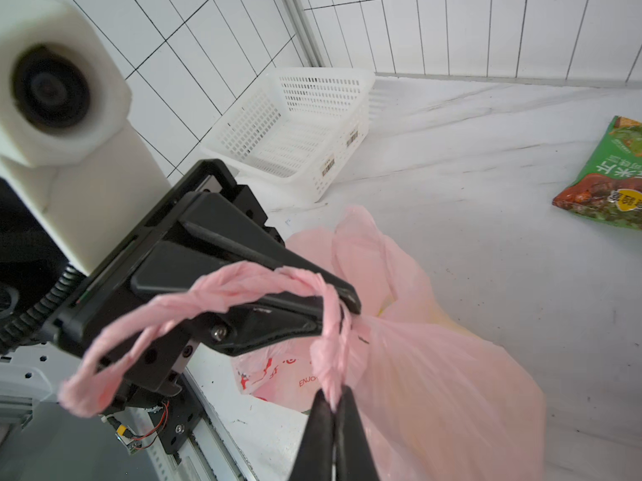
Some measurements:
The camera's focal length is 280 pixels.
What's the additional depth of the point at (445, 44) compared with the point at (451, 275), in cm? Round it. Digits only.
19
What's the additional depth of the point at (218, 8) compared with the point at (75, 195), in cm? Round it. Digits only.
52
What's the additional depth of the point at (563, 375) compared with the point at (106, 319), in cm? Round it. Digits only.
17
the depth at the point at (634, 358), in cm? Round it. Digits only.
26
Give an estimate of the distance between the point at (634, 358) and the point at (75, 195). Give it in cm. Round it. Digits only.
44
